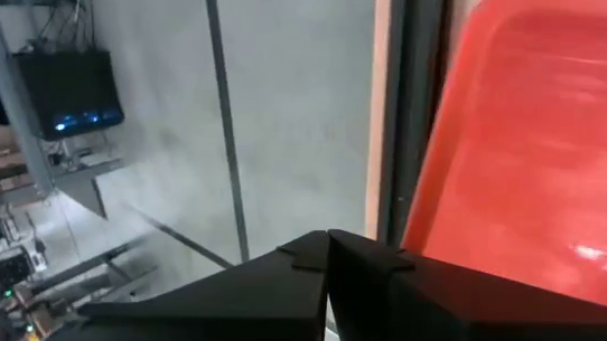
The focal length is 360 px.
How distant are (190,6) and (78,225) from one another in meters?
2.529

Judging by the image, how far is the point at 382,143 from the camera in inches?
7.35

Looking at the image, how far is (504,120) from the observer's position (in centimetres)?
15.3

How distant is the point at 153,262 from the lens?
2.327 m

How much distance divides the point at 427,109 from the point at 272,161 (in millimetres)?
1212

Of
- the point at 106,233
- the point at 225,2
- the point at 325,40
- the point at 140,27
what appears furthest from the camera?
the point at 106,233

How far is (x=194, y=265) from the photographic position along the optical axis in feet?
6.490

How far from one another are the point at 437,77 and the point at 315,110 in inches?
40.54

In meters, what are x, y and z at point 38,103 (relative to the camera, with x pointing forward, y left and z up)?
(1.868, 1.392, 0.353)

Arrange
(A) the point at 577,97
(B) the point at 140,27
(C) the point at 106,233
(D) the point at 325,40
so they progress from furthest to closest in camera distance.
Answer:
(C) the point at 106,233 > (B) the point at 140,27 > (D) the point at 325,40 > (A) the point at 577,97

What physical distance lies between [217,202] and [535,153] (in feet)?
5.305

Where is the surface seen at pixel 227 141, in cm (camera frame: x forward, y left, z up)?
(152.2, 31.8, 12.1)

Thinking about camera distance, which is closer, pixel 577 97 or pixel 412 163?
pixel 577 97

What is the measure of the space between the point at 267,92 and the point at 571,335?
1.320 meters

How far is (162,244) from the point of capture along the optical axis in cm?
216.5

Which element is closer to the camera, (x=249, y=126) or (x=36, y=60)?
(x=249, y=126)

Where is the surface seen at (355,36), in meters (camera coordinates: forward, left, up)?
(1.037, -0.146, 0.377)

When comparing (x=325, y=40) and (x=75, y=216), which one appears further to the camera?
(x=75, y=216)

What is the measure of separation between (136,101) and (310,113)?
1200 millimetres

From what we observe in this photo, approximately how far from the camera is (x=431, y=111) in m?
0.181

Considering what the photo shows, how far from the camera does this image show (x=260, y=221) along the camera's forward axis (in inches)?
59.84

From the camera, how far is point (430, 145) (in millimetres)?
166

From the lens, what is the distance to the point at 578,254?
0.148 metres
